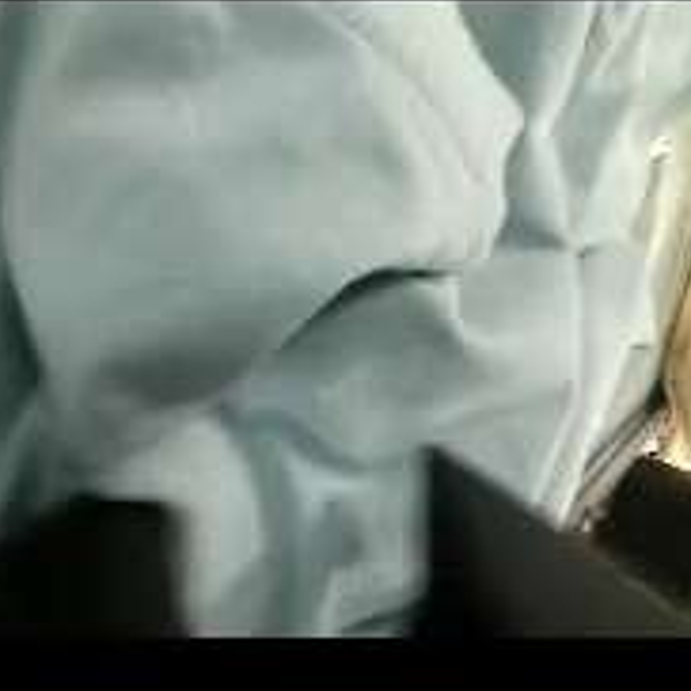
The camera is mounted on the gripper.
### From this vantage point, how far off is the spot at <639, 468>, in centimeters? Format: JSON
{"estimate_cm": 63.7}

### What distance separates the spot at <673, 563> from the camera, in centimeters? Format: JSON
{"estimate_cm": 58.4}

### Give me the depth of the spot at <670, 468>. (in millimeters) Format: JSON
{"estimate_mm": 634}

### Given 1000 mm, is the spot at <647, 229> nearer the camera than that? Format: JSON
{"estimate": true}

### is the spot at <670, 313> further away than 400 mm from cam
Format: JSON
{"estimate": true}

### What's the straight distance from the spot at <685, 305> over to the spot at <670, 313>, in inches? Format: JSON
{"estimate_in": 0.8}

